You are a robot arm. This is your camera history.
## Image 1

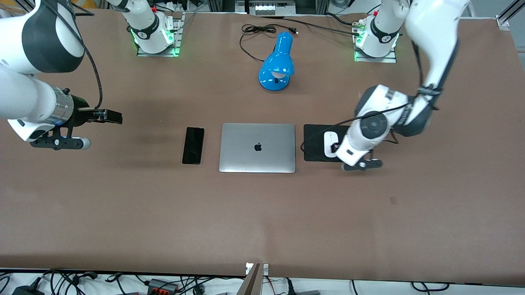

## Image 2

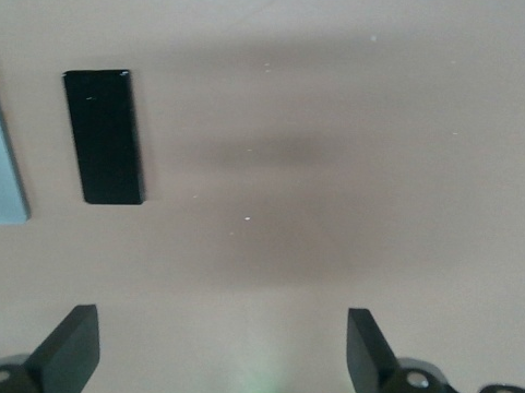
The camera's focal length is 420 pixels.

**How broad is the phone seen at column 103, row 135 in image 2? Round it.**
About 7 cm, judging by the image.

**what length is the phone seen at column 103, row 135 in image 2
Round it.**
16 cm or so.

